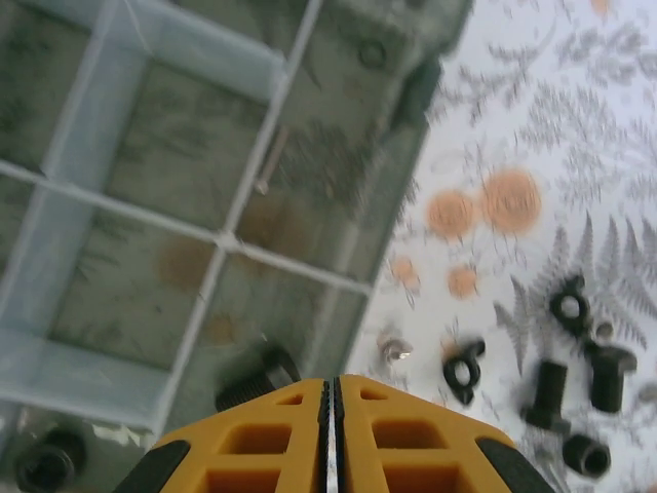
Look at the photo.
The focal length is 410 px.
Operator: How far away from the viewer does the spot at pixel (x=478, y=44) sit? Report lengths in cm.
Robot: roughly 23.4 cm
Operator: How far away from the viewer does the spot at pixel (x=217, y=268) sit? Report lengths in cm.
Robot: roughly 20.6 cm
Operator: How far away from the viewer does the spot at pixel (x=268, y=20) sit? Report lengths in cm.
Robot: roughly 20.7 cm
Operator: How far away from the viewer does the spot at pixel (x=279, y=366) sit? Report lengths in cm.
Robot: roughly 18.9 cm
